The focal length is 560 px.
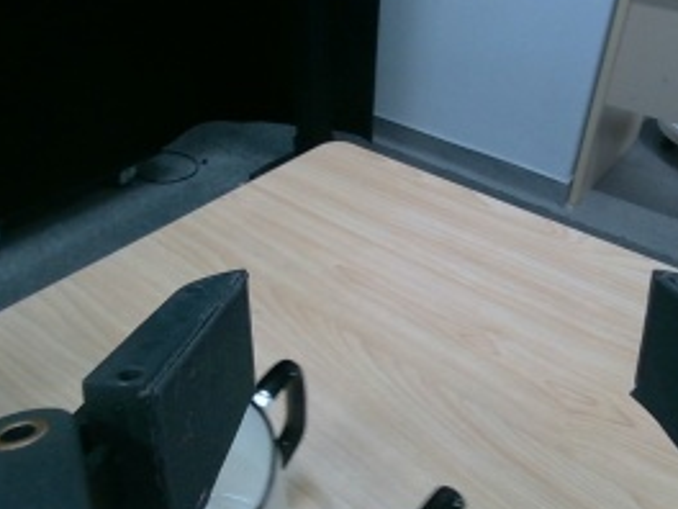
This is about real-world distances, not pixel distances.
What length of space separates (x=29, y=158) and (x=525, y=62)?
4.226 feet

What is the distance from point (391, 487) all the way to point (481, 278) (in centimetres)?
20.2

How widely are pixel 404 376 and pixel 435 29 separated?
4.892 feet

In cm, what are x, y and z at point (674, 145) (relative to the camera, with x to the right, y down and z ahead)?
(120.6, -39.4, 188.8)

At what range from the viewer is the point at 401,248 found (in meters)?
0.49

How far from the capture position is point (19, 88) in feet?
4.37

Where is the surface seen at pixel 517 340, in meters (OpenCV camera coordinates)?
(0.133, 0.064, 0.400)

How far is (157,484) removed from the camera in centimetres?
6.7

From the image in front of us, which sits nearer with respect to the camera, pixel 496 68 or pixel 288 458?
pixel 288 458

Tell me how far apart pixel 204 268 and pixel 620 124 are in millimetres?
1602

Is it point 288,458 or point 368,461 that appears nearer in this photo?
point 288,458

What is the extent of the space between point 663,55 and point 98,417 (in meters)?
1.55

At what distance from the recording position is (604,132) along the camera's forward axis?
156.4 centimetres

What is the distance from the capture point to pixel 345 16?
1488 mm

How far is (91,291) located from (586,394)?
38.1cm

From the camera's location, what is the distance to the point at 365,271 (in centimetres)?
46.9

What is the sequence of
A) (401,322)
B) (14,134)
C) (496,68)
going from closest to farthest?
(401,322)
(14,134)
(496,68)

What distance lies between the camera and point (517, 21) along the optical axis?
1.46 m

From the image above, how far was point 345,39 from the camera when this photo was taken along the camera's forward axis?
1.53 metres

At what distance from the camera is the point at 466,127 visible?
1747mm

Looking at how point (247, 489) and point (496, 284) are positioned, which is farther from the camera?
point (496, 284)

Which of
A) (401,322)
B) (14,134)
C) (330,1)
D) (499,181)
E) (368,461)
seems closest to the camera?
(368,461)

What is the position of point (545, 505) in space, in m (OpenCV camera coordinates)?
(0.117, 0.141, 0.299)
